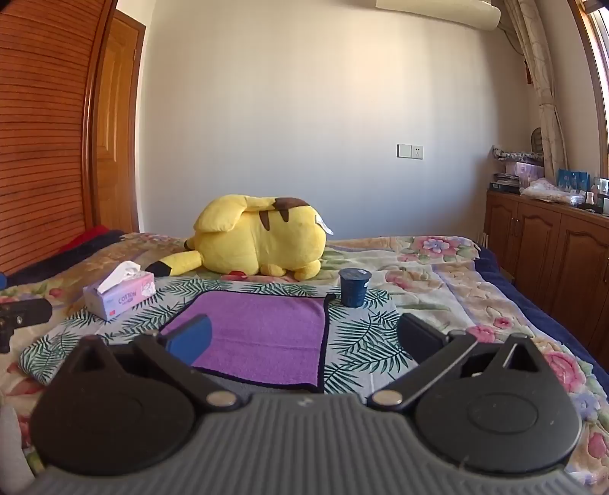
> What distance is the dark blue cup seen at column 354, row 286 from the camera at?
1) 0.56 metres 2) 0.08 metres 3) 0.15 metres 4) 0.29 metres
1) 0.56 metres
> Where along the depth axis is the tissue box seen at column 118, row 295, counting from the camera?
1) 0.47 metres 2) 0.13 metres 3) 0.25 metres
1) 0.47 metres
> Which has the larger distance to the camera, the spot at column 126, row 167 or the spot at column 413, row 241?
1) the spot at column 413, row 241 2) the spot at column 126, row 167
2) the spot at column 126, row 167
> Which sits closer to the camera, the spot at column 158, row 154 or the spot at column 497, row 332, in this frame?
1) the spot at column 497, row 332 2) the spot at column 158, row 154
1) the spot at column 497, row 332
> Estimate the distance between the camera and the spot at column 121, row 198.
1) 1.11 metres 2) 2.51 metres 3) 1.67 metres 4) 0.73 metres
3) 1.67 metres
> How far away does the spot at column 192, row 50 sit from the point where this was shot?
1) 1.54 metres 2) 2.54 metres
1) 1.54 metres
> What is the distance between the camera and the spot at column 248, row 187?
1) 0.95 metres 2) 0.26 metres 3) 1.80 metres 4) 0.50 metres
3) 1.80 metres
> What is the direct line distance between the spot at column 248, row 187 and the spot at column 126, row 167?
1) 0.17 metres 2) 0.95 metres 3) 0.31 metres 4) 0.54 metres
2) 0.95 metres
